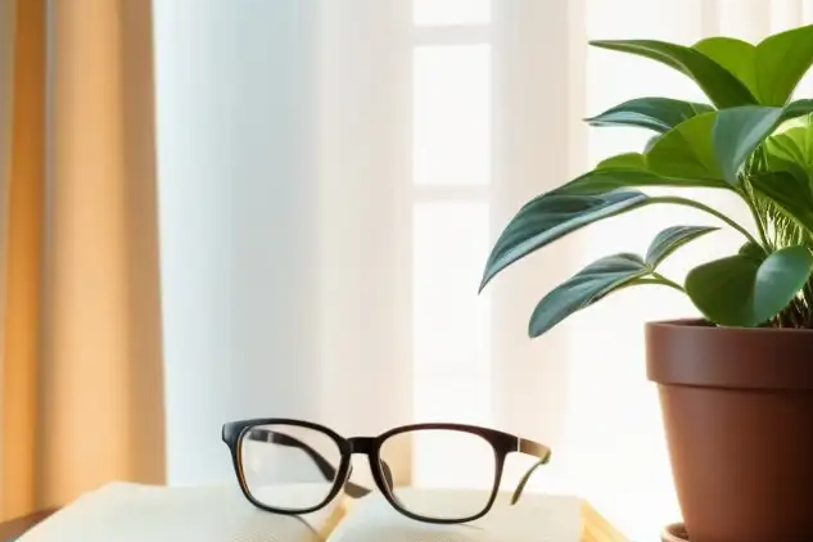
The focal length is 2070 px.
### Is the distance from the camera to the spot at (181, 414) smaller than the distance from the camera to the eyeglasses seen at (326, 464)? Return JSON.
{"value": false}

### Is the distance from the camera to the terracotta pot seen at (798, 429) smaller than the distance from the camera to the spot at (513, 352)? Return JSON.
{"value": true}

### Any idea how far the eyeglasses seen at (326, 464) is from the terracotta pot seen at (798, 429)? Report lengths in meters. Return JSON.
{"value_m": 0.253}

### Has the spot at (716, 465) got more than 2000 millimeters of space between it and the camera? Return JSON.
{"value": false}

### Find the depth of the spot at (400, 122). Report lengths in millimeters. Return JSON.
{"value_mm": 1206}

